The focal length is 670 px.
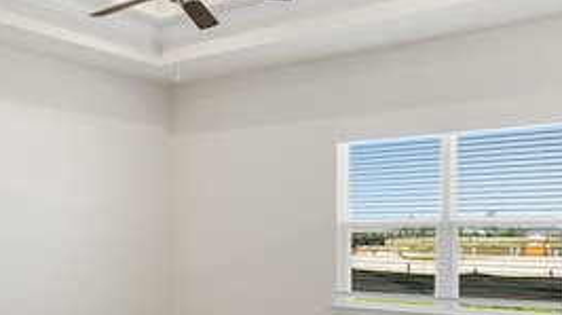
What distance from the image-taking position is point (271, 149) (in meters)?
6.62

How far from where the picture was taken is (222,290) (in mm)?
6758

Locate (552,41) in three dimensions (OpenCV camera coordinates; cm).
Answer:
(197, -83, 538)

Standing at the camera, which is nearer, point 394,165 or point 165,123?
point 394,165

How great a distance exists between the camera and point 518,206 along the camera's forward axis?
5.49 meters

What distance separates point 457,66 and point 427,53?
0.28 meters

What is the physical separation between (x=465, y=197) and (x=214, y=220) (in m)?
2.51

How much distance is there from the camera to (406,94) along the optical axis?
5.95 meters

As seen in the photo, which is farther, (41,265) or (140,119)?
(140,119)

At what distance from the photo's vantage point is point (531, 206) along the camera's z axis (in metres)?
5.44

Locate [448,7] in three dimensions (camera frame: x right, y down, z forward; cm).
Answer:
(115, -103, 505)

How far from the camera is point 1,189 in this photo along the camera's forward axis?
17.8 feet

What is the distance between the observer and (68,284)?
5.96 metres

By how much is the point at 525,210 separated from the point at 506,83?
3.26ft

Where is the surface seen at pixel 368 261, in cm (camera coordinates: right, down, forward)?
(77, 95, 612)

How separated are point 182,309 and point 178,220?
3.18 feet

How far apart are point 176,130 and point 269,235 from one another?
5.46 ft

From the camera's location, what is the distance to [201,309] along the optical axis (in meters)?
6.90

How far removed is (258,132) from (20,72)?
233 centimetres

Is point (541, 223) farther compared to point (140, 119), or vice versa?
point (140, 119)

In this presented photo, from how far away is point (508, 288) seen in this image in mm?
5470
